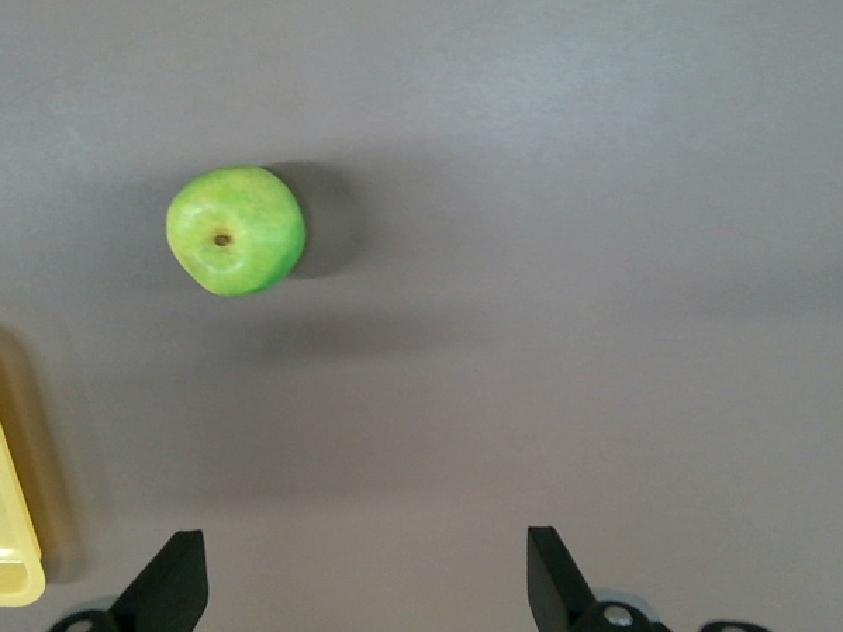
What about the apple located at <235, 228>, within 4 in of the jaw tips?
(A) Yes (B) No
B

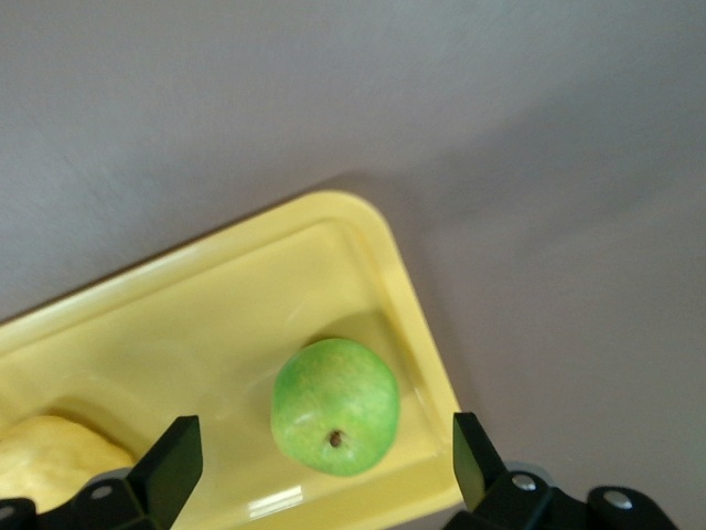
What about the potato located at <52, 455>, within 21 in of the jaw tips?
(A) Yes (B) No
A

